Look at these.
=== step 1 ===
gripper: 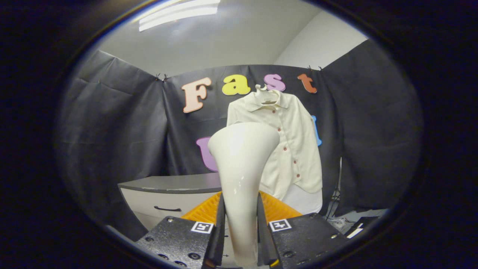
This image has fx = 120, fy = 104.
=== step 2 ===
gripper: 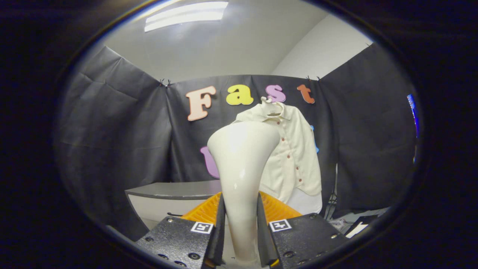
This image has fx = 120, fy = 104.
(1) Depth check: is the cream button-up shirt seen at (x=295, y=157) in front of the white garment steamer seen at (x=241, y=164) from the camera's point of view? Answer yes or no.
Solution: no
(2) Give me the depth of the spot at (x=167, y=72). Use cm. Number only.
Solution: 166
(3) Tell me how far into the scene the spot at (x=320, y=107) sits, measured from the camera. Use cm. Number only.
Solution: 105
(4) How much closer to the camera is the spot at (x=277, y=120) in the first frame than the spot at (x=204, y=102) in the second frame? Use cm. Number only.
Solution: 41
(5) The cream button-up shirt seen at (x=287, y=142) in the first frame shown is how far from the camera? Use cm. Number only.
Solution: 51
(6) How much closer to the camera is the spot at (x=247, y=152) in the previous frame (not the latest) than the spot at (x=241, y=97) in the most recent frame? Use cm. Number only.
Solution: 87
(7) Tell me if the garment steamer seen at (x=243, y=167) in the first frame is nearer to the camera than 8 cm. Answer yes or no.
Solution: no
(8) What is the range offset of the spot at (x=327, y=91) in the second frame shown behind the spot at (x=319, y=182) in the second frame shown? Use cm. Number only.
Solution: 59
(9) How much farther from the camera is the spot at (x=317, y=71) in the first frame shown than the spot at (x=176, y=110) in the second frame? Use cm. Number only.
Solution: 14
